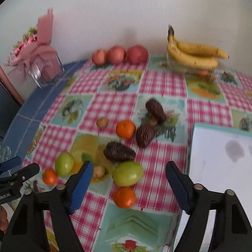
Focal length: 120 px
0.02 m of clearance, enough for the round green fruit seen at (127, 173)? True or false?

False.

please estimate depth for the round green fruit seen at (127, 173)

Roughly 17.3 cm.

